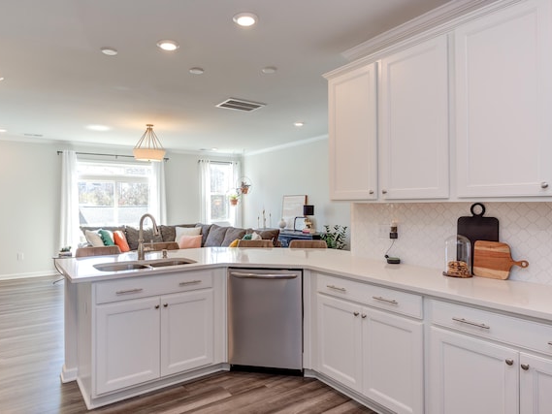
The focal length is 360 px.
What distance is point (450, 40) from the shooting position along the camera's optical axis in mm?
2168

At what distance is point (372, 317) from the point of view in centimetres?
224

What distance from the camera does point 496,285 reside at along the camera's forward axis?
2016 mm

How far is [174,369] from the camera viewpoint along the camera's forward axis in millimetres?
2584

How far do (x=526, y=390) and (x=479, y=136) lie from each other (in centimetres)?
125

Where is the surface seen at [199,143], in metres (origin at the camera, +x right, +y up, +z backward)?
(-1.56, 1.30, -7.29)

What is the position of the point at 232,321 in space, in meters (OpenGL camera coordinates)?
(-0.34, -0.89, -2.82)

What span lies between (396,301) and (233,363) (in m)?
1.43

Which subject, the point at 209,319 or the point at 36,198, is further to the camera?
the point at 36,198

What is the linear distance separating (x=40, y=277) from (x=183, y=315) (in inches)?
208

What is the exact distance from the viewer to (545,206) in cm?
206

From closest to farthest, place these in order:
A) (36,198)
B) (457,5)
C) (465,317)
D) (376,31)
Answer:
(465,317) → (457,5) → (376,31) → (36,198)

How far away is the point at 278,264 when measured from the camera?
275 cm

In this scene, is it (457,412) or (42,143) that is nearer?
(457,412)

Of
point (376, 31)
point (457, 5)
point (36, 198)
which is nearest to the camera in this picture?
point (457, 5)

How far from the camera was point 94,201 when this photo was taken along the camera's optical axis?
23.8ft

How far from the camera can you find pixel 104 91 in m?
3.86

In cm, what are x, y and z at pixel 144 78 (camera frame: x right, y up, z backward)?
(-128, 125, -347)

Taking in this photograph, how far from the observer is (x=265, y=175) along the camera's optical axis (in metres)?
8.35

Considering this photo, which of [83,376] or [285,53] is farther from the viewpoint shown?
[285,53]

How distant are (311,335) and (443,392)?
1011mm

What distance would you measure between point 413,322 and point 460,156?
975 millimetres

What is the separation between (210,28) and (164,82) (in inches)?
50.2
